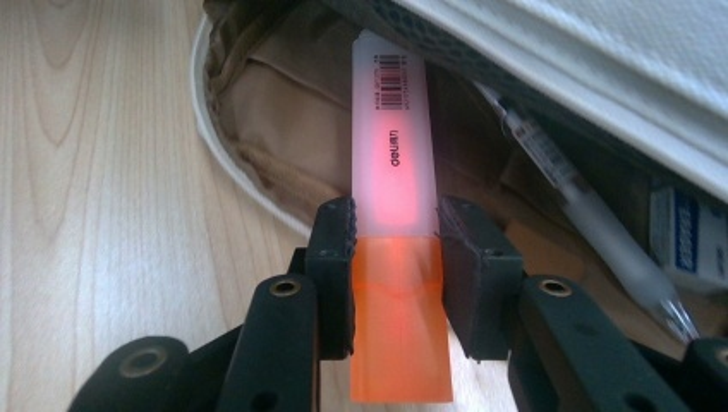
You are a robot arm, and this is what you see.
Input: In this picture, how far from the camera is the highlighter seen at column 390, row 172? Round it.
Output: 4 inches from the camera.
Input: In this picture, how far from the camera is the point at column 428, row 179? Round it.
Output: 4 inches from the camera.
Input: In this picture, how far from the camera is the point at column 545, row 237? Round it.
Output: 5 inches from the camera.
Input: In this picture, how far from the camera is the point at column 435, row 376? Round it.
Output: 3 inches from the camera.
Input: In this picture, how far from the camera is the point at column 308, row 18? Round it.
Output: 6 inches from the camera.
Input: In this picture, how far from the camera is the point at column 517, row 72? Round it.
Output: 3 inches from the camera.
